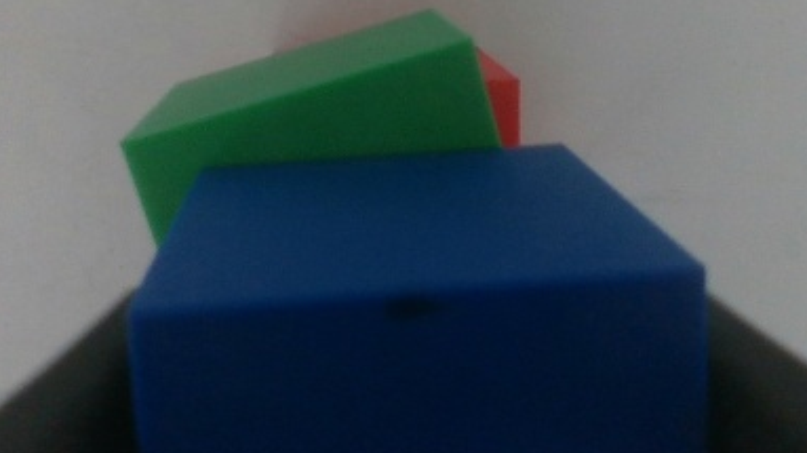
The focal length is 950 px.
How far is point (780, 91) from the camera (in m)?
0.24
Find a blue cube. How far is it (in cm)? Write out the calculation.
Location: (416, 327)
Edge pixels: (129, 314), (706, 314)
Apparent size = 706 - 129 = 577 px
Physical size ≈ 5.9 cm
Depth = focal length · physical size / apparent size = 950 · 5.9 / 577 = 9.7 cm
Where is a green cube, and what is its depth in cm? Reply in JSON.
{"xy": [310, 116], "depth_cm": 13.0}
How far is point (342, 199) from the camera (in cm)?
11.8
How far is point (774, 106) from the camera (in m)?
0.24
